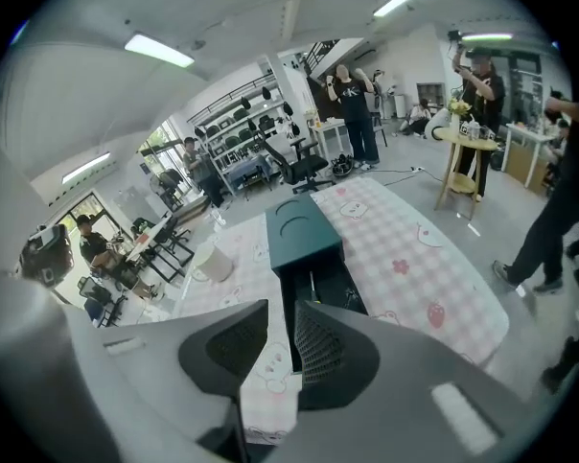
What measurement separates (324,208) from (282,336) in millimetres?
380

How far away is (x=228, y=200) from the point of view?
3366 millimetres

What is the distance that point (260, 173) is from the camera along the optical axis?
2676mm

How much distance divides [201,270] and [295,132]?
2991mm

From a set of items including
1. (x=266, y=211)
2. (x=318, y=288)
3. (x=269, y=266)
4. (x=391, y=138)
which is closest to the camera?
(x=318, y=288)

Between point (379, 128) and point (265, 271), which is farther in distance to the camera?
point (379, 128)

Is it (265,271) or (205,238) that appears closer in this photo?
(265,271)

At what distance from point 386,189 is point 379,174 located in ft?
6.107

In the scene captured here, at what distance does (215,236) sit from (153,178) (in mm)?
5959

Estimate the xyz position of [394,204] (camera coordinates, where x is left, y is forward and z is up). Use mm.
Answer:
(-301, 362, 76)

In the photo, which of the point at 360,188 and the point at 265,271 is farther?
the point at 360,188

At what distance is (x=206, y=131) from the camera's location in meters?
2.437

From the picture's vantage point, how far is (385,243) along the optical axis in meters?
0.294

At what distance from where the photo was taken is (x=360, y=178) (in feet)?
1.691

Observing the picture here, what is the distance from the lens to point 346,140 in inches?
129.89

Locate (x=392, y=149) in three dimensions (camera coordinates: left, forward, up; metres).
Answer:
(-2.051, 2.302, 1.616)

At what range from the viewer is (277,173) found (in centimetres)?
321.6

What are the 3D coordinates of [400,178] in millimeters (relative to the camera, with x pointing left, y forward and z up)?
(-1493, 1624, 701)

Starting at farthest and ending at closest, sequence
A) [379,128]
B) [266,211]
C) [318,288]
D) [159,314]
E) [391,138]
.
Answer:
[391,138]
[379,128]
[159,314]
[266,211]
[318,288]

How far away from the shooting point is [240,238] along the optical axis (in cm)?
52.6

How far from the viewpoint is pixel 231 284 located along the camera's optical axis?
377 millimetres

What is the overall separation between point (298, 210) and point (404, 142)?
3.657m

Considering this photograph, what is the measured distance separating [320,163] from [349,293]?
1697 mm
